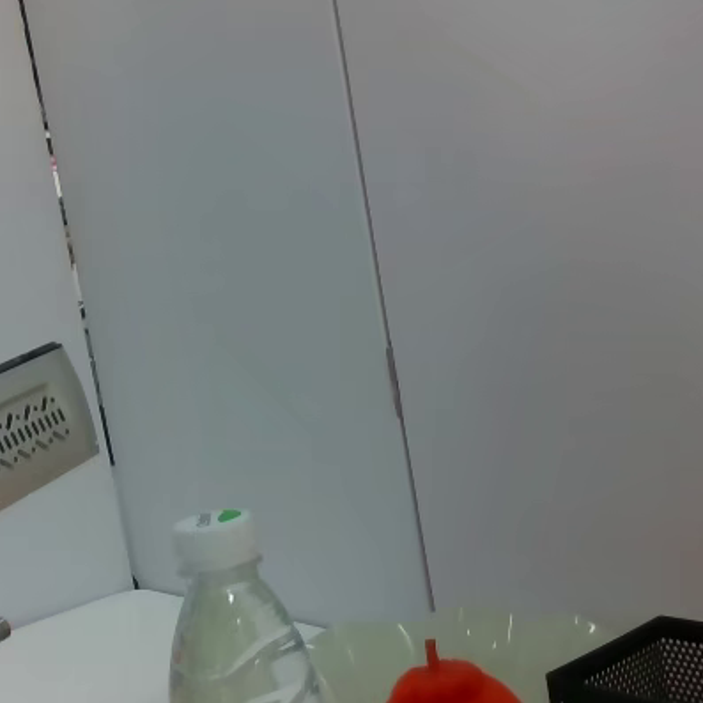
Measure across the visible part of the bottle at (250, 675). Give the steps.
Physical span ≈ 5.6 cm
Edges: (168, 688), (310, 666)
Apparent span = √((310 − 168)² + (688 − 666)²) = 144 px
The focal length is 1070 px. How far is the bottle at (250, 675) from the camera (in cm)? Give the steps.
Distance from the camera = focal length × physical span / apparent span = 1070 × 5.6 / 144 = 41.6 cm
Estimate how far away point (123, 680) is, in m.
0.79
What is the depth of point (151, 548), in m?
1.01
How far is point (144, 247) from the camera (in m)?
0.91
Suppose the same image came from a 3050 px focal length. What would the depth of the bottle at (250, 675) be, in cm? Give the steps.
Distance from the camera = focal length × physical span / apparent span = 3050 × 5.6 / 144 = 118.6 cm
